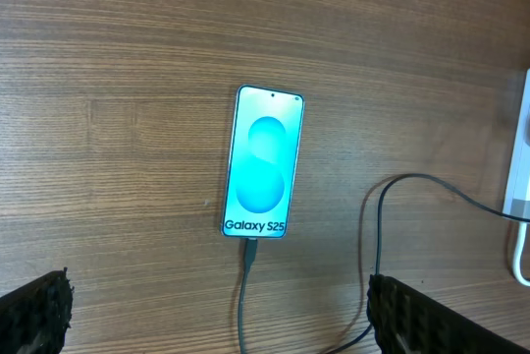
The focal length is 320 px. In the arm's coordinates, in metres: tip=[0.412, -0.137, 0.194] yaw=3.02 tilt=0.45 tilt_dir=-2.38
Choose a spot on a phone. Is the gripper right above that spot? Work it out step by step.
Phone: pixel (269, 108)
Where the gripper would land: (158, 189)
Error right in the picture ≈ 0.106 m
Error up in the picture ≈ 0.076 m
Picture right, in the arm's axes = (cos(yaw), sin(yaw)) = (cos(3.02), sin(3.02)) = (-0.993, 0.121)
Picture up, in the arm's axes = (-sin(yaw), cos(yaw)) = (-0.121, -0.993)
Move = error right * picture right + error up * picture up = 0.106 * (-0.993, 0.121) + 0.076 * (-0.121, -0.993) = (-0.114, -0.063) m
Target = tip + move = (0.412, -0.137) + (-0.114, -0.063) = (0.298, -0.200) m
Length of the move = sqrt((-0.114)^2 + (-0.063)^2) = 0.130 m
Lined up (within 0.02 m)? 0.130 >= 0.02, so no
